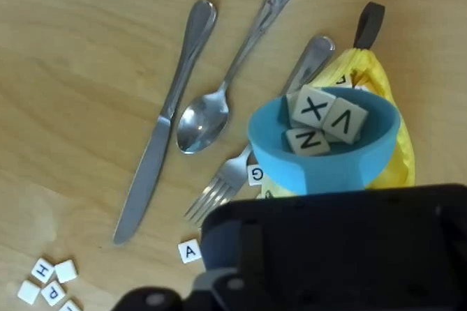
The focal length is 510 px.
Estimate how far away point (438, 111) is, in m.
0.455
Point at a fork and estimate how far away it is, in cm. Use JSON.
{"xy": [223, 187], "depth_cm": 48.6}
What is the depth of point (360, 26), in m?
0.417
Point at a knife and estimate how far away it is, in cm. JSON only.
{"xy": [202, 16], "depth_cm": 48.6}
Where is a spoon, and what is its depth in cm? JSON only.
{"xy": [205, 115], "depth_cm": 47.5}
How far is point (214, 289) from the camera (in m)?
0.121
